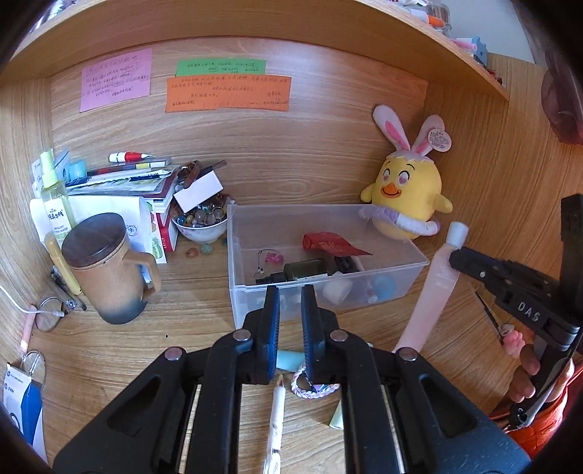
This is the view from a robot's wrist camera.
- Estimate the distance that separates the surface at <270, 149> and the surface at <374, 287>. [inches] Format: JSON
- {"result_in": 11.4}
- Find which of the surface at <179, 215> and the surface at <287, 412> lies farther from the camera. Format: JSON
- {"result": "surface at <179, 215>"}
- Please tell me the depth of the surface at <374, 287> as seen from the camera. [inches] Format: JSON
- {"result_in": 10.4}
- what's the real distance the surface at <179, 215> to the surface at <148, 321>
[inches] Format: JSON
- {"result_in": 6.6}
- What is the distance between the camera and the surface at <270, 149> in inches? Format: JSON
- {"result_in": 15.1}
